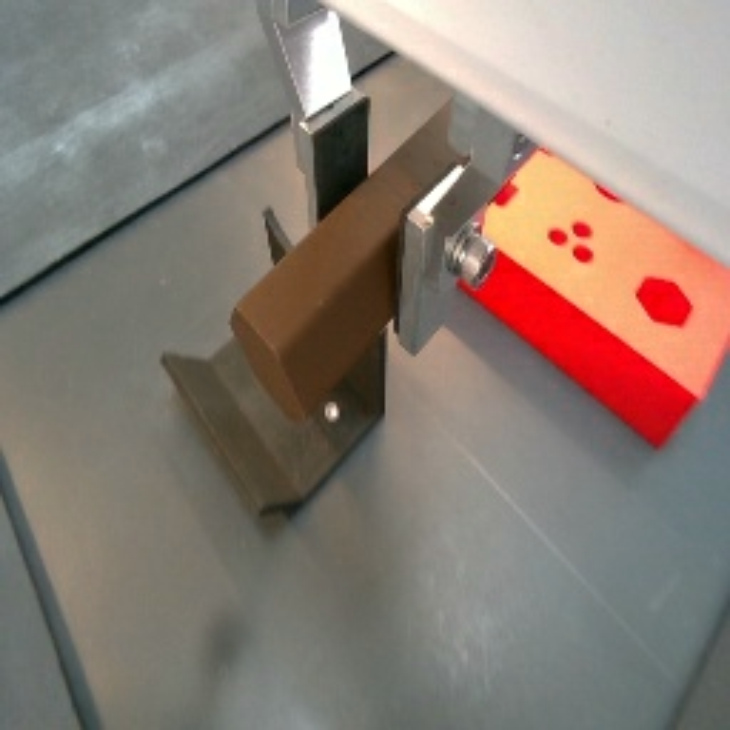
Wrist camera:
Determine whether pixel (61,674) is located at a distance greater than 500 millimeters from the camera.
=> no
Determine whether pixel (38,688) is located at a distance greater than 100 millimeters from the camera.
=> yes
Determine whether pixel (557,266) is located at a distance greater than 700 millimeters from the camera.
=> no
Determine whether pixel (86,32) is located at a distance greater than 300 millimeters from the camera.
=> yes
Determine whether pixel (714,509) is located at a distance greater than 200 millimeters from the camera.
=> yes
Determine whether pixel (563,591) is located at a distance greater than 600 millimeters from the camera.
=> no
